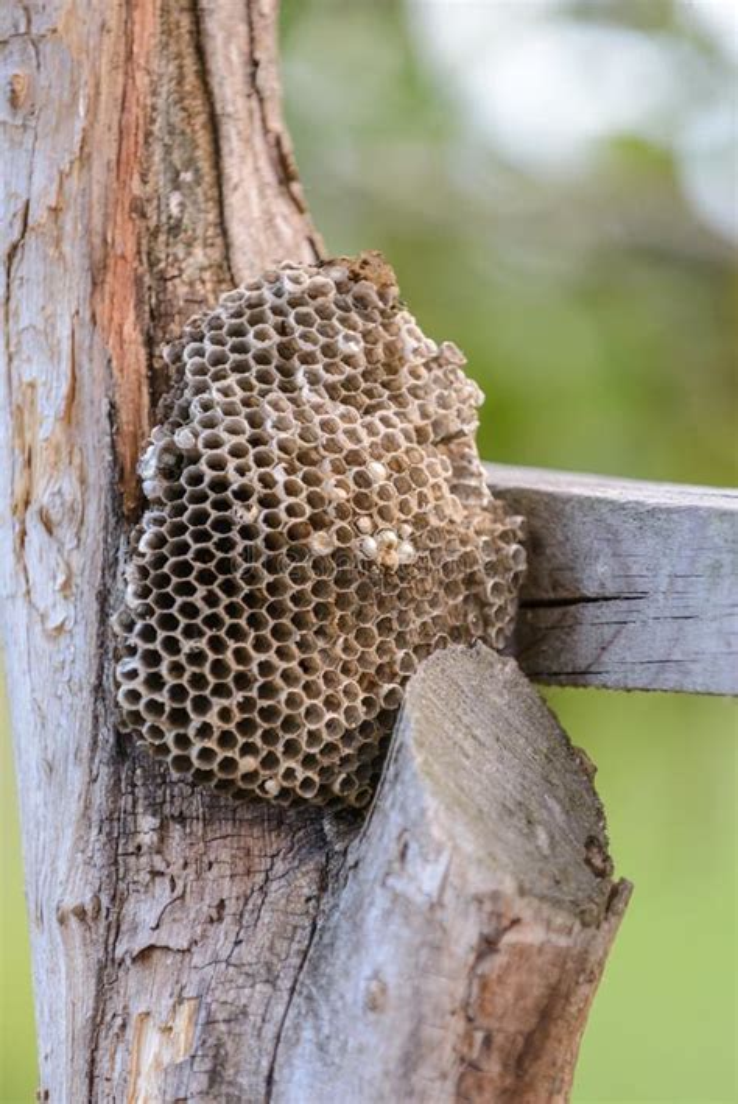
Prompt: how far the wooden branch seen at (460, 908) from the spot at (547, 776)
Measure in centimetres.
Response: 4.6

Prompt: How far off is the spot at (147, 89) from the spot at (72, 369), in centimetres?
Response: 6.8

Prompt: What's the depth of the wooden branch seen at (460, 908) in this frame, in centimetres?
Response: 32.9

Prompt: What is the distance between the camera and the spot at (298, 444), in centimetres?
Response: 37.5

